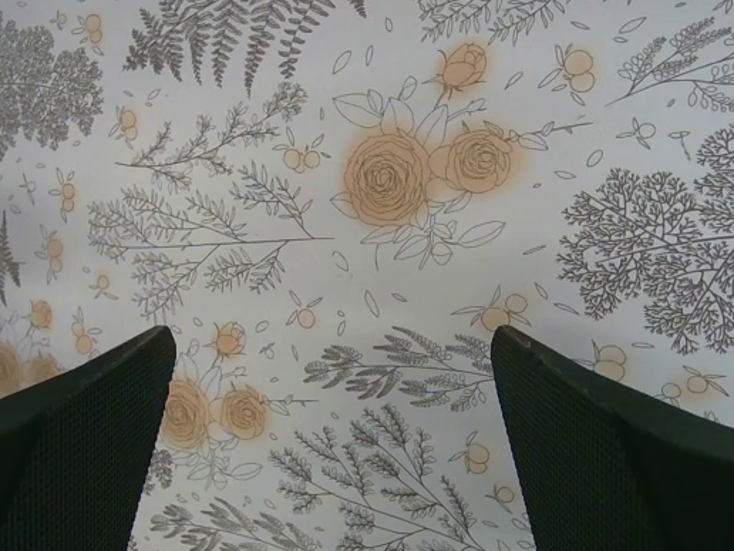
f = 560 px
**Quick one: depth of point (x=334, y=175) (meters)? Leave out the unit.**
0.258

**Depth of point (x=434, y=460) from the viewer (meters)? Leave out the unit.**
0.254

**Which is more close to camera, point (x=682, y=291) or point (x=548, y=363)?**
point (x=548, y=363)

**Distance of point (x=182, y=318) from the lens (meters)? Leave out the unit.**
0.297

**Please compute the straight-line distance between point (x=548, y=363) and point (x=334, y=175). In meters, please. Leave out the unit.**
0.165

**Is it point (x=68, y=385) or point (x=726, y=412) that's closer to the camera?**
point (x=68, y=385)

